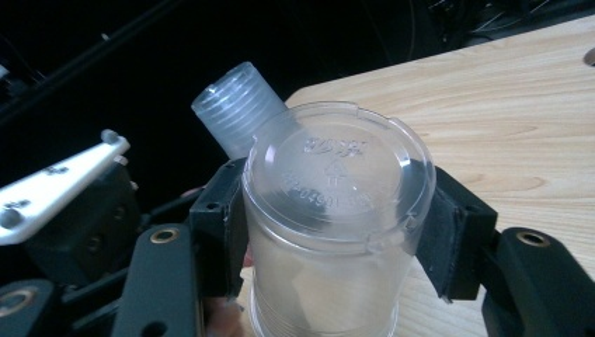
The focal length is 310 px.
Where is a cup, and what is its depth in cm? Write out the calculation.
Position in the image: (340, 176)
Opposite edges: (247, 219), (423, 219)
Span in the image = 423 - 247 = 176 px
Real span ≈ 4.4 cm
Distance = focal length × real span / span in the image = 310 × 4.4 / 176 = 7.8 cm
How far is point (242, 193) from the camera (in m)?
0.086
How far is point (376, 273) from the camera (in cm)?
7.7
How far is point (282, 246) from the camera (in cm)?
7.5
